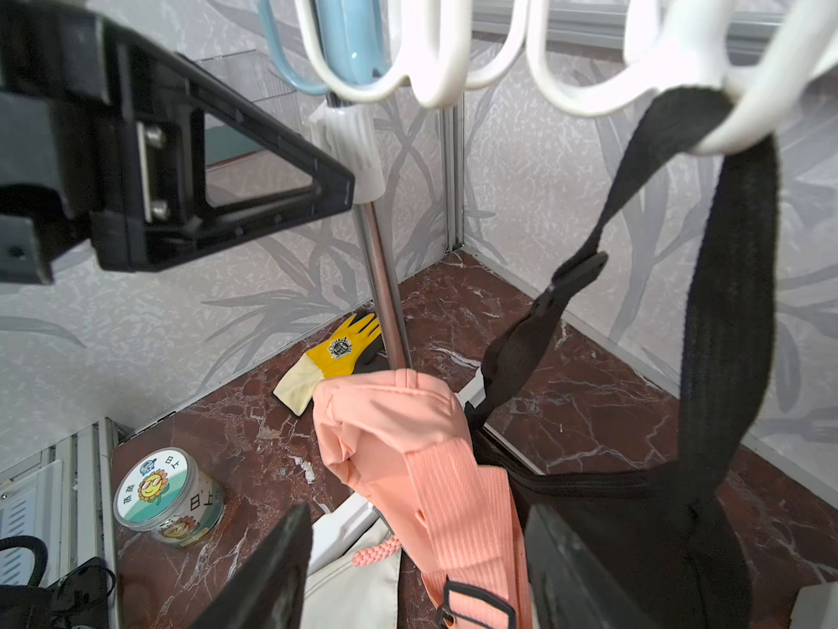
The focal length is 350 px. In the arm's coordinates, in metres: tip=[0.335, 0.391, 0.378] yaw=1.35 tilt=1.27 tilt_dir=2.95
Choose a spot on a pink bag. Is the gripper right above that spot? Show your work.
Pink bag: at (387, 418)
Where the gripper would land: below the picture
Gap right in the picture ≈ -0.028 m
Gap up in the picture ≈ 0.085 m
Picture right, in the arm's axes = (cos(yaw), sin(yaw)) = (cos(1.35), sin(1.35)) = (0.219, 0.976)
Picture up, in the arm's axes = (-sin(yaw), cos(yaw)) = (-0.976, 0.219)
Move = gap right * picture right + gap up * picture up = -0.028 * (0.219, 0.976) + 0.085 * (-0.976, 0.219) = (-0.089, -0.009) m
Target = tip + move = (0.335, 0.391) + (-0.089, -0.009) = (0.246, 0.382) m
Distance to move = sqrt((-0.089)^2 + (-0.009)^2) = 0.089 m
Lined up (within 0.02 m)? 0.089 >= 0.02, so no
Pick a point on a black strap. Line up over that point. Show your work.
Black strap: at (729, 306)
Where the gripper would land: below the picture
Gap right in the picture ≈ 0.101 m
Gap up in the picture ≈ 0.049 m
Picture right, in the arm's axes = (cos(yaw), sin(yaw)) = (cos(1.35), sin(1.35)) = (0.219, 0.976)
Picture up, in the arm's axes = (-sin(yaw), cos(yaw)) = (-0.976, 0.219)
Move = gap right * picture right + gap up * picture up = 0.101 * (0.219, 0.976) + 0.049 * (-0.976, 0.219) = (-0.026, 0.109) m
Target = tip + move = (0.335, 0.391) + (-0.026, 0.109) = (0.309, 0.500) m
Distance to move = sqrt((-0.026)^2 + 0.109^2) = 0.112 m
Lined up already (within 0.02 m)? 0.112 >= 0.02, so no
